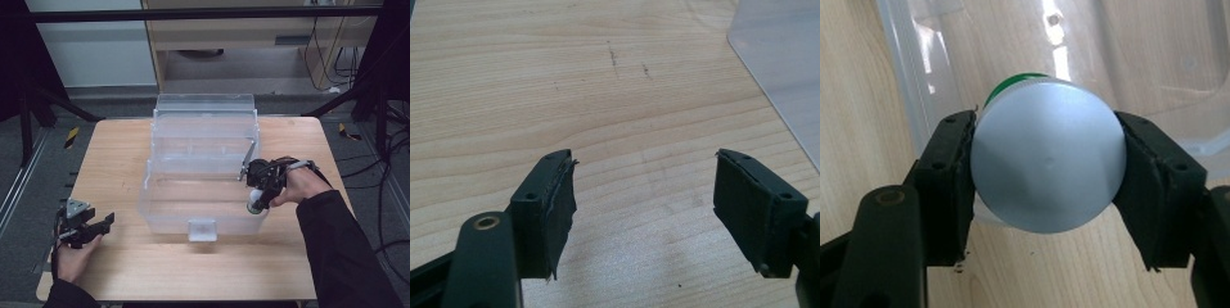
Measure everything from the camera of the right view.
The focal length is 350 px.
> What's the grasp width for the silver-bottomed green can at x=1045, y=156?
I'd put it at 3.9cm.
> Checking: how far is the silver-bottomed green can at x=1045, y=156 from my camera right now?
8.7cm.
